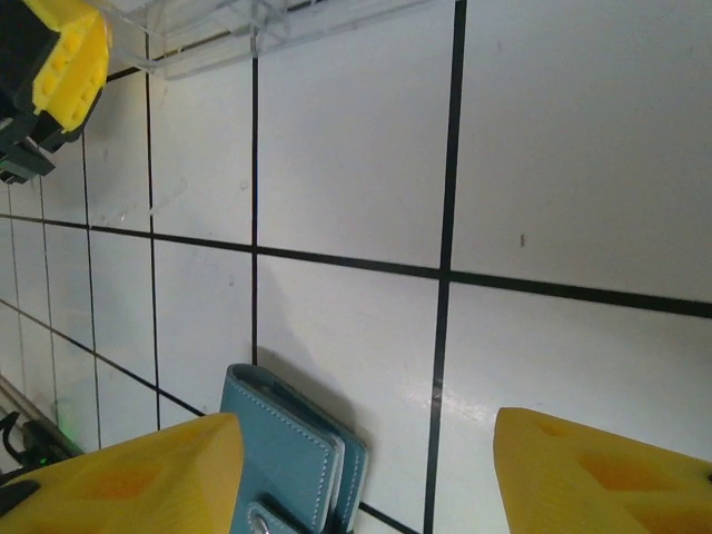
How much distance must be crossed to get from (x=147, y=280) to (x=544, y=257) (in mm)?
241

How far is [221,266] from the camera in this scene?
226 millimetres

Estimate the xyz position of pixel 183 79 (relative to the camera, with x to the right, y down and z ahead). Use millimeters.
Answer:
(-92, -102, 232)

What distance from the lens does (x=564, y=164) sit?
120 millimetres

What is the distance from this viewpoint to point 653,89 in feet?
0.349

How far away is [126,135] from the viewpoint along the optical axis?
279 mm

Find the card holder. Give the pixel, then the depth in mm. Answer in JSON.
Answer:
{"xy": [292, 446], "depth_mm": 176}

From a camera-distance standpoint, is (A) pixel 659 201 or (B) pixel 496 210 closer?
(A) pixel 659 201

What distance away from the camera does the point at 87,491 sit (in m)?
0.064

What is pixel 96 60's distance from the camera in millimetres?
234

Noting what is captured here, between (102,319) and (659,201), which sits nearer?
(659,201)

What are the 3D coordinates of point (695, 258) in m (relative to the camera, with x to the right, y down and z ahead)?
(0.082, -0.003, 0.104)

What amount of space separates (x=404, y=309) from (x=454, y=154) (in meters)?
0.056

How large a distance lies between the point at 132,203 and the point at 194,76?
0.099 m

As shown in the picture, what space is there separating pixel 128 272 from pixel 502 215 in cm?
25.5

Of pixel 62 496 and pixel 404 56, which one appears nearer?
pixel 62 496

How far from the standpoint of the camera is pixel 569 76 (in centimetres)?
11.8

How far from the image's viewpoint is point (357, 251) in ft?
0.554
